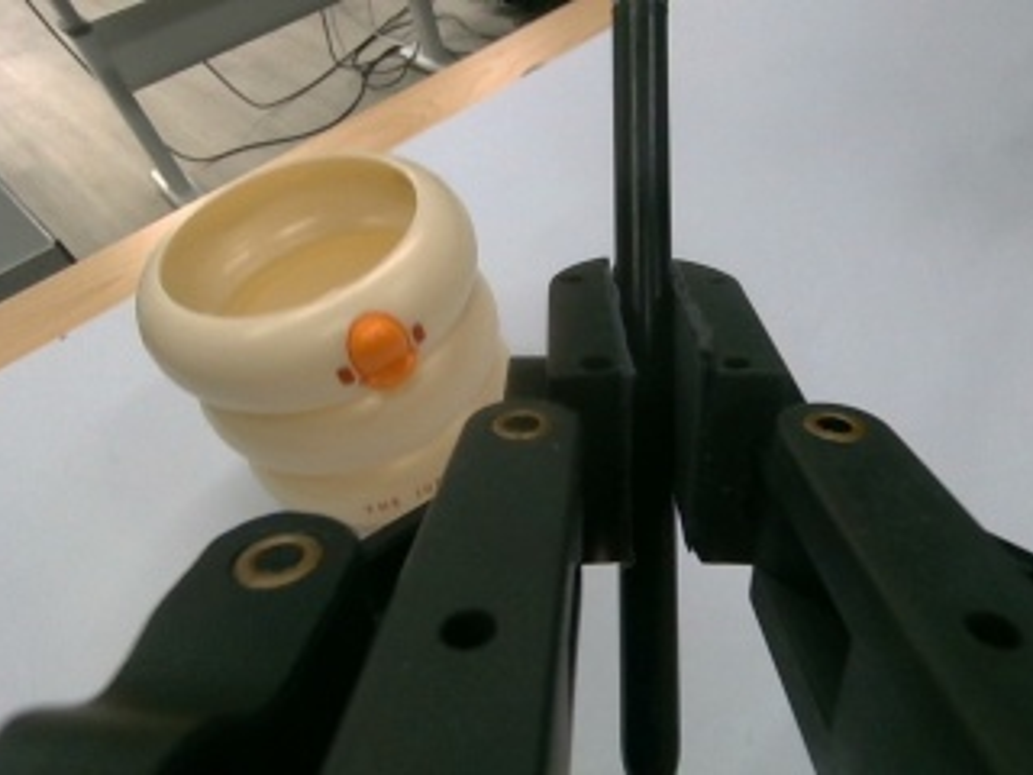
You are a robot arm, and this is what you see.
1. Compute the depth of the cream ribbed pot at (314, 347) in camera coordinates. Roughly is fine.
approx. 184mm
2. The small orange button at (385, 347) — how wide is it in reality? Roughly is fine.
approx. 19mm
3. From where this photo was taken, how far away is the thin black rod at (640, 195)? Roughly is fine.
approx. 109mm
